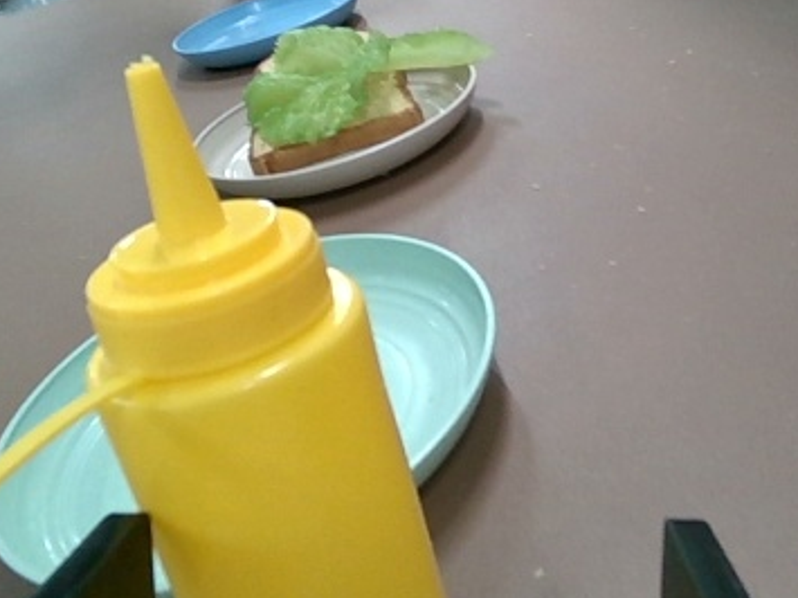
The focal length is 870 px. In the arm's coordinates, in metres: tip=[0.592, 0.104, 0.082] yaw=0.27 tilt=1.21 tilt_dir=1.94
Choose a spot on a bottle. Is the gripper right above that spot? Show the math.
Bottle: pixel (255, 439)
Going straight down, the gripper lands at: (416, 536)
Gap right in the image ≈ -0.008 m
Gap up in the image ≈ -0.024 m, after correcting for the viewing angle (in raw pixels, the point is above the landing spot)
Image right, in the arm's axes = (cos(yaw), sin(yaw)) = (cos(0.27), sin(0.27)) = (0.964, 0.267)
Image up, in the arm's axes = (-sin(yaw), cos(yaw)) = (-0.267, 0.964)
Move = gap right * image right + gap up * image up = -0.008 * (0.964, 0.267) + (-0.024) * (-0.267, 0.964) = (-0.001, -0.025) m
Target = tip + move = (0.592, 0.104) + (-0.001, -0.025) = (0.591, 0.079) m
Distance to move = sqrt((-0.001)^2 + (-0.025)^2) = 0.025 m
Lined up (within 0.02 m)? 0.025 >= 0.02, so no
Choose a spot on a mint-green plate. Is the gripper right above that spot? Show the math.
Mint-green plate: pixel (430, 306)
Going straight down, the gripper lands at: (416, 536)
Gap right in the image ≈ -0.025 m
Gap up in the image ≈ 0.195 m
Image right, in the arm's axes = (cos(yaw), sin(yaw)) = (cos(0.27), sin(0.27)) = (0.964, 0.267)
Image up, in the arm's axes = (-sin(yaw), cos(yaw)) = (-0.267, 0.964)
Move = gap right * image right + gap up * image up = -0.025 * (0.964, 0.267) + 0.195 * (-0.267, 0.964) = (-0.076, 0.181) m
Target = tip + move = (0.592, 0.104) + (-0.076, 0.181) = (0.516, 0.285) m
Distance to move = sqrt((-0.076)^2 + 0.181^2) = 0.196 m
Lined up (within 0.02 m)? 0.196 >= 0.02, so no
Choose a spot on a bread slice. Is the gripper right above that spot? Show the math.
Bread slice: pixel (390, 113)
Going straight down, the gripper lands at: (416, 536)
Gap right in the image ≈ -0.057 m
Gap up in the image ≈ 0.416 m
Image right, in the arm's axes = (cos(yaw), sin(yaw)) = (cos(0.27), sin(0.27)) = (0.964, 0.267)
Image up, in the arm's axes = (-sin(yaw), cos(yaw)) = (-0.267, 0.964)
Move = gap right * image right + gap up * image up = -0.057 * (0.964, 0.267) + 0.416 * (-0.267, 0.964) = (-0.166, 0.386) m
Target = tip + move = (0.592, 0.104) + (-0.166, 0.386) = (0.426, 0.490) m
Distance to move = sqrt((-0.166)^2 + 0.386^2) = 0.420 m
Lined up (within 0.02 m)? 0.420 >= 0.02, so no
